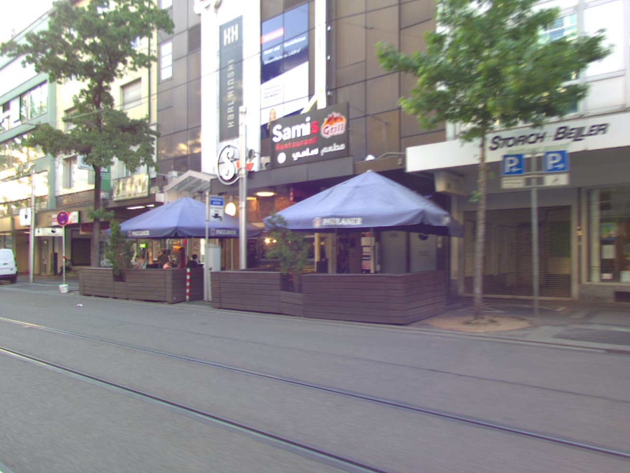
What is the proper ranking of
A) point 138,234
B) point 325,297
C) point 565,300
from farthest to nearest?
point 138,234 → point 565,300 → point 325,297

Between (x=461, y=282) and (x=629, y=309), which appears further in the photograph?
(x=461, y=282)

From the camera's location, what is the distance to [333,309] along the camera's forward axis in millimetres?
10306

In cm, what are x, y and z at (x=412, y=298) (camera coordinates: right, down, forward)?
(192, 120, 955)

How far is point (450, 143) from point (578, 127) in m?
2.66

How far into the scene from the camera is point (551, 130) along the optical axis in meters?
10.2

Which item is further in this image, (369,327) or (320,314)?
(320,314)

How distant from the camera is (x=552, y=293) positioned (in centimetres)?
1548

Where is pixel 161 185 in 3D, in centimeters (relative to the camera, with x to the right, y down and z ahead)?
(-751, -239, 2317)

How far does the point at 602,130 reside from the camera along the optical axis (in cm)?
961

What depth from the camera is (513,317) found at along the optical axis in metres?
10.1

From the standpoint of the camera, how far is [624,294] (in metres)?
12.0

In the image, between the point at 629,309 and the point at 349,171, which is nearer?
the point at 629,309

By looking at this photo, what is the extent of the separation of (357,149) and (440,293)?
7.11 m

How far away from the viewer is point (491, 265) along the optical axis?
16.5 metres

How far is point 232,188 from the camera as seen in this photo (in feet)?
53.8

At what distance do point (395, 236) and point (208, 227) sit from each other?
6.11 metres

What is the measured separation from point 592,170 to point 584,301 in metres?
3.15

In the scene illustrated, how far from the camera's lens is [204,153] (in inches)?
829

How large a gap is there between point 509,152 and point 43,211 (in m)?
30.3

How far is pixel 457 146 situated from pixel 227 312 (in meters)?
6.84

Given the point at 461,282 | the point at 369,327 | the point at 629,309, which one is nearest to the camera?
the point at 369,327

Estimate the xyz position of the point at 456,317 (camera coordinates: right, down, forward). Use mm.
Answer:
(3072, 1712, 10492)
